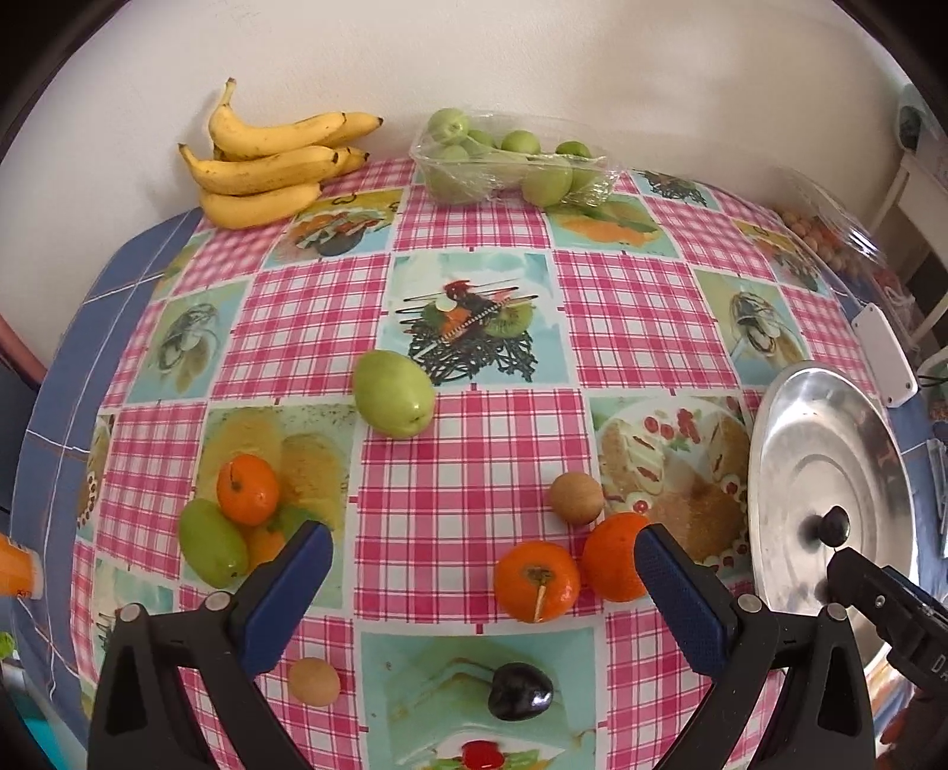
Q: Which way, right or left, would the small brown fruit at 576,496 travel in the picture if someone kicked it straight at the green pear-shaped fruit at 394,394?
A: Left
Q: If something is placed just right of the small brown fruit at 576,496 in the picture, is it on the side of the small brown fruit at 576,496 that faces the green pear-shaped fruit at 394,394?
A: No
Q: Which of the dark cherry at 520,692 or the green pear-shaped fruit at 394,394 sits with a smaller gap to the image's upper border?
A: The green pear-shaped fruit
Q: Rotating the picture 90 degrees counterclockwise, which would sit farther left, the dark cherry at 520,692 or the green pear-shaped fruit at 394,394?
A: The green pear-shaped fruit
